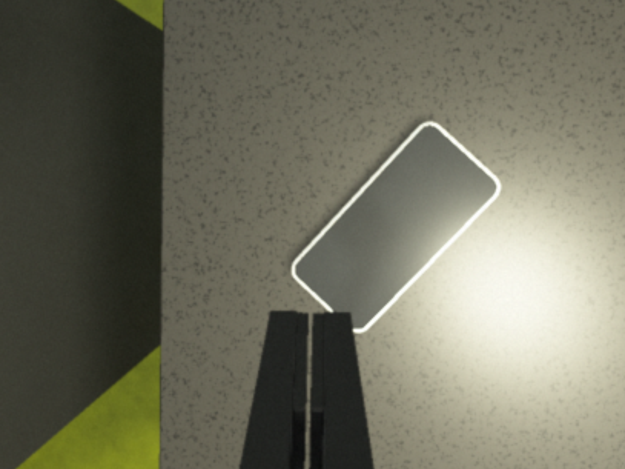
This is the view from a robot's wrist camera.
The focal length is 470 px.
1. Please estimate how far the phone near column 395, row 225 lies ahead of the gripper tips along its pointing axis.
About 8.2 in along the axis.
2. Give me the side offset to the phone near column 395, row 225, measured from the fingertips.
2.3 in to the right or so.
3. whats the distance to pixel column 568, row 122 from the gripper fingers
Around 11.8 in, I'd say.
